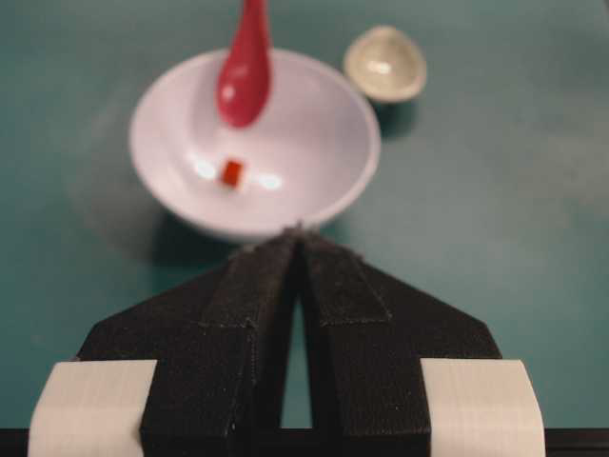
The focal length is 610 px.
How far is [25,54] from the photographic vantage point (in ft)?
1.30

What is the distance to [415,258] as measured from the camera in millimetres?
322

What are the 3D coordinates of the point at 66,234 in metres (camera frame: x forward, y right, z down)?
(0.313, -0.118, 0.005)

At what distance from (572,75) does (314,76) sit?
0.706ft

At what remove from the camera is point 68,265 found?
30.2cm

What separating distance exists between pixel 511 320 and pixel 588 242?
0.254 feet

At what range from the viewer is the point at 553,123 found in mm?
399

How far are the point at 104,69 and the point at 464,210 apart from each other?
244 mm

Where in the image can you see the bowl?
[333, 190]

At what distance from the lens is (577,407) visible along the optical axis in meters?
0.28

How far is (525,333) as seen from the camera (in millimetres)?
300

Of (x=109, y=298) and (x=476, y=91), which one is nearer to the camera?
(x=109, y=298)

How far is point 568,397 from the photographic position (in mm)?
281

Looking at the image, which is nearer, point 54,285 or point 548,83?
point 54,285

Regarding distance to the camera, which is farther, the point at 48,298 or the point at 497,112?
the point at 497,112

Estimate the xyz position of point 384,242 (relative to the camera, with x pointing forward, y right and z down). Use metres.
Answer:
(0.327, 0.049, 0.010)

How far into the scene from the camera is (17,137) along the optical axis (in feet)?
1.16

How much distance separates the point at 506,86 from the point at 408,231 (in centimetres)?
15.5
